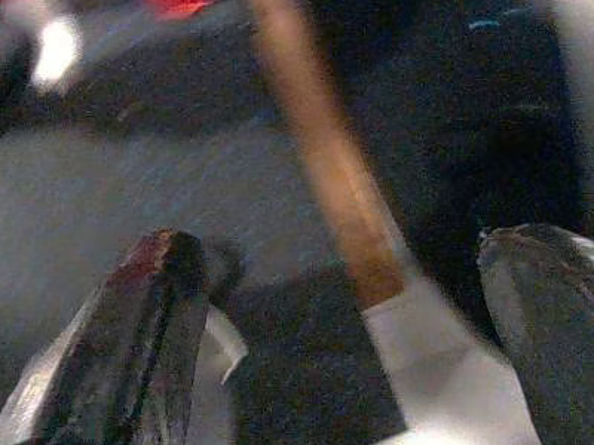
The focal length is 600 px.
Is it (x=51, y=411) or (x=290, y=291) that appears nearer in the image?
(x=51, y=411)

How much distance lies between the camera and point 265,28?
0.65 meters

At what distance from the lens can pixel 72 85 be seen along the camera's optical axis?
0.62 metres

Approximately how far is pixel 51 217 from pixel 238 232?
203 mm

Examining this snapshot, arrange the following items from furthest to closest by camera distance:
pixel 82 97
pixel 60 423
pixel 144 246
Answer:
pixel 82 97 → pixel 144 246 → pixel 60 423

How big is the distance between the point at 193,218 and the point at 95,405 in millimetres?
592

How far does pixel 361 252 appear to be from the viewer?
0.71 metres

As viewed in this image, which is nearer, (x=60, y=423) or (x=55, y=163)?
(x=60, y=423)

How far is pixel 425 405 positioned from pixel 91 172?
0.45m

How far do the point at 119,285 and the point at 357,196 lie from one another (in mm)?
624

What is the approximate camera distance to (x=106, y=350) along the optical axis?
65mm

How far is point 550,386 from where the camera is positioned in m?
0.09

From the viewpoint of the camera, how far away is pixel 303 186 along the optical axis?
0.65 m

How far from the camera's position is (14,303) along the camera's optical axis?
0.64 m

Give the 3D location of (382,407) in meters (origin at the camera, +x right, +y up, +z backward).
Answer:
(0.093, -0.204, -0.684)

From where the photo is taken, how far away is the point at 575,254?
8.2 centimetres

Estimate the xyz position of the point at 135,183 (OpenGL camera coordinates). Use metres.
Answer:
(-0.174, 0.042, -0.635)

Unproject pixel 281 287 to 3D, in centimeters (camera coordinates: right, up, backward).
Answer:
(-1.8, -7.0, -66.1)

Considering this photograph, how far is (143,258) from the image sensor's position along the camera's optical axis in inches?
3.28

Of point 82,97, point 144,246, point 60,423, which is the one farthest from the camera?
point 82,97

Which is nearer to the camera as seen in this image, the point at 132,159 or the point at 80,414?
the point at 80,414

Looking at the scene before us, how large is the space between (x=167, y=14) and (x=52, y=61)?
132mm

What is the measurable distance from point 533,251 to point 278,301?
582 millimetres
